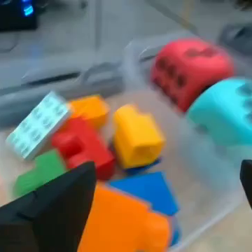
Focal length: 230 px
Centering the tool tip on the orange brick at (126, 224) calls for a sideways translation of 2 centimetres left.
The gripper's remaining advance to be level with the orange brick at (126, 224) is 2 centimetres.
